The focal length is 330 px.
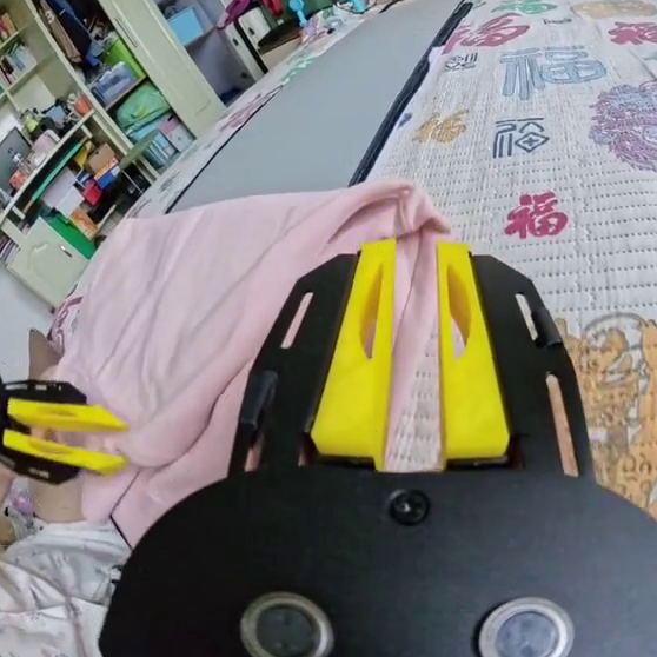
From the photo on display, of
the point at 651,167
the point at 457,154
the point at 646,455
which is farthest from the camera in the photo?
the point at 457,154

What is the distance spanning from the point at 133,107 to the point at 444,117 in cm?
342.1

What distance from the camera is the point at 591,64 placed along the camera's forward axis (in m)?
0.297

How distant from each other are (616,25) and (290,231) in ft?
2.667

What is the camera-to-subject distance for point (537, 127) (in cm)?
30.4

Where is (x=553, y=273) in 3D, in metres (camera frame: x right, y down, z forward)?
(0.188, -0.040, 0.230)

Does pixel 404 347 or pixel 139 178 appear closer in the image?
pixel 404 347

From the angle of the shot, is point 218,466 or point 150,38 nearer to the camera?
point 218,466

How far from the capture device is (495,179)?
0.309 meters

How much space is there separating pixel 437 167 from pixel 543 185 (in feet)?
0.469

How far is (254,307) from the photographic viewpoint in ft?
1.054

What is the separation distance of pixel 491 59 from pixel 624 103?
315mm

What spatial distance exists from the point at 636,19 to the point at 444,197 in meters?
0.729

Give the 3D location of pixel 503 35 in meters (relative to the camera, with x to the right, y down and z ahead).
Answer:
(0.360, -0.646, 0.465)

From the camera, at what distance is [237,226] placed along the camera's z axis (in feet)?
1.404

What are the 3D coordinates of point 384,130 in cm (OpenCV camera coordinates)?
(7.8, -31.1, 45.4)

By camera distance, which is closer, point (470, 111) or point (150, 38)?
point (470, 111)

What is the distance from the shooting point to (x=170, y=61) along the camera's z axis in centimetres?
244.3

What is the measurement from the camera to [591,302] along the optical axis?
202mm

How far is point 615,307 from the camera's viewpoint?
0.619ft

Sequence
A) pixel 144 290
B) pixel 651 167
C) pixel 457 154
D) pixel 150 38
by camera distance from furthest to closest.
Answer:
1. pixel 150 38
2. pixel 144 290
3. pixel 457 154
4. pixel 651 167

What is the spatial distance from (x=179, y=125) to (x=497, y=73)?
3515 millimetres

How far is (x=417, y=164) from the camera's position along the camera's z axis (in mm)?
388
